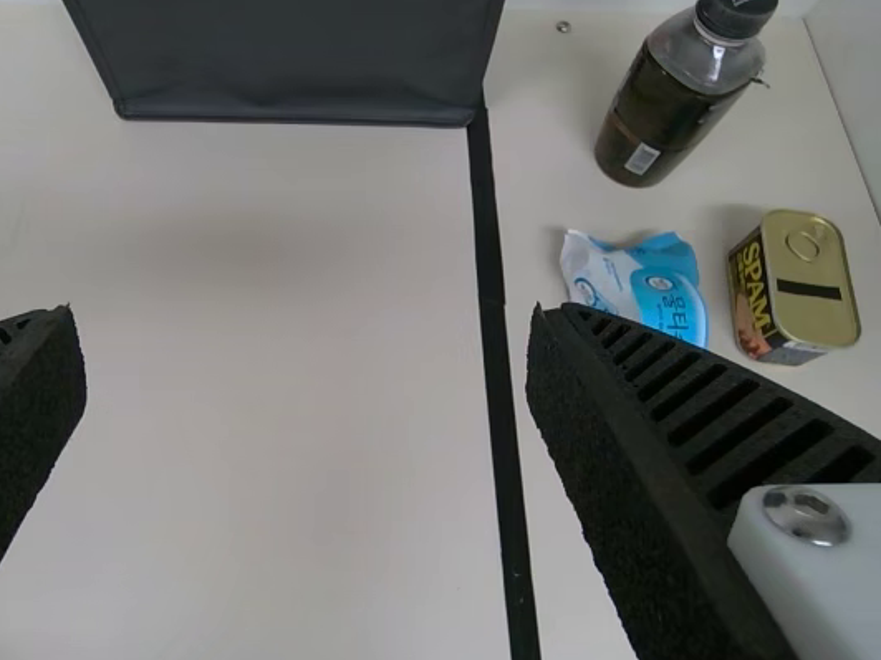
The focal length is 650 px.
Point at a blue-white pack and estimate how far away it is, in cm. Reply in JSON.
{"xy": [643, 285], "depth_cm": 41.1}
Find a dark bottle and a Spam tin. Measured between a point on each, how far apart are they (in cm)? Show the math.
Dark bottle: at (673, 86), depth ≈ 41.6 cm
Spam tin: at (794, 288), depth ≈ 42.8 cm
Offset across the image ≈ 15.7 cm
Depth offset = 42.8 - 41.6 = 1.2 cm
Distance = sqrt(offset across the image^2 + depth offset^2) = sqrt(15.7^2 + 1.2^2) = 15.7 cm
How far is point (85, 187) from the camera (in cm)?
50.6
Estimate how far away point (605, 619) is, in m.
0.386
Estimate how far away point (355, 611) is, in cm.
38.6
